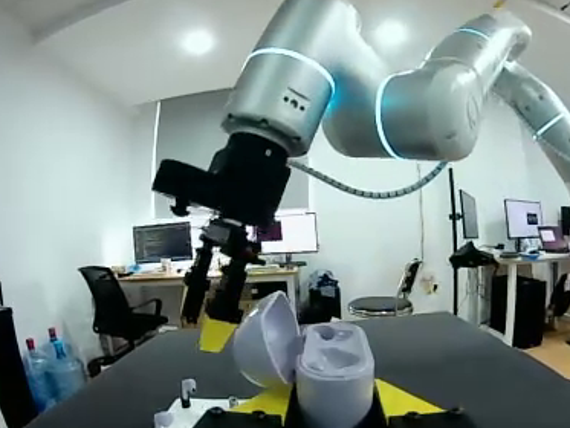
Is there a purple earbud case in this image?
yes
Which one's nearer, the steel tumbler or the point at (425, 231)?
not in view
